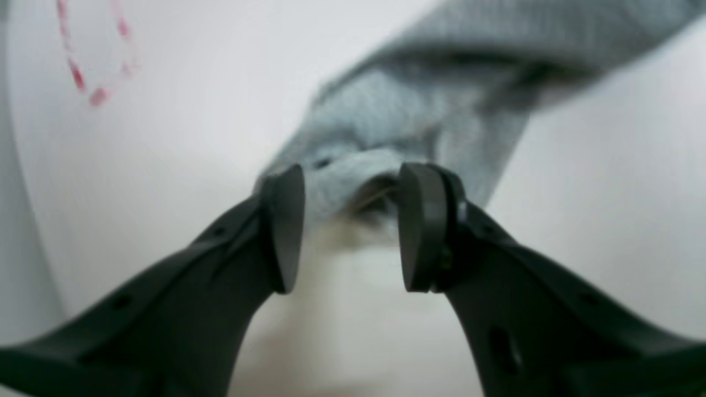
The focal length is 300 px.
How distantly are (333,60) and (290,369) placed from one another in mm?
224

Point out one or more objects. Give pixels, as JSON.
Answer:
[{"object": "T-shirt", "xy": [397, 121]}]

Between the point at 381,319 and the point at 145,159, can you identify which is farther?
the point at 145,159

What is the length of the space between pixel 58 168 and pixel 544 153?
0.481 m

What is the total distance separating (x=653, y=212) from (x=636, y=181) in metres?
0.016

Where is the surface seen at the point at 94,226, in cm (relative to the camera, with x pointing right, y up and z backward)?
(-27.8, -2.6, -31.2)

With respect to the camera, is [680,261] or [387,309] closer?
[680,261]

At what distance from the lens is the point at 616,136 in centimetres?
14.2

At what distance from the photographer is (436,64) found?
0.151 m

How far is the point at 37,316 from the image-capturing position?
378mm

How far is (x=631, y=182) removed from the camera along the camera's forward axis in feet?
0.460

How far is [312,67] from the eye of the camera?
0.682 feet

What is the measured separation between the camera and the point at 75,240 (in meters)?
0.324

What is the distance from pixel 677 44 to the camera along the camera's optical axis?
0.131m

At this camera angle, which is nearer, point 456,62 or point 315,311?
point 456,62

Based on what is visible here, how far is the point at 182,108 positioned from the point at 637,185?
1.042ft

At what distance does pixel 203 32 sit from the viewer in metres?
0.248

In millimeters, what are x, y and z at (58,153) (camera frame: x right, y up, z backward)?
(-348, 57, -341)
